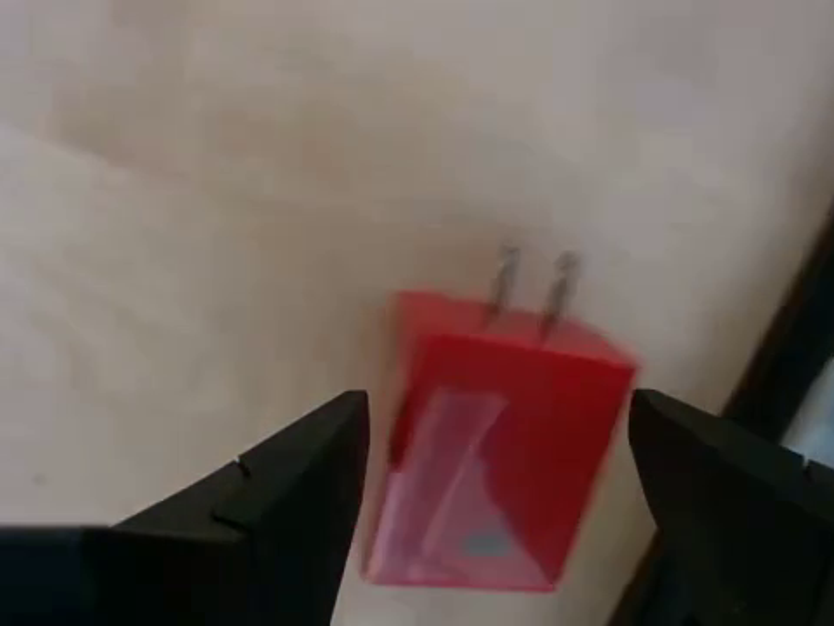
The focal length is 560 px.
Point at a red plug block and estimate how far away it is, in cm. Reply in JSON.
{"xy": [520, 381], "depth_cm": 10.6}
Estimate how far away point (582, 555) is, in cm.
16.2
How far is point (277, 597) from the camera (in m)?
0.064
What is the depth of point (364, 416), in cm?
10.0
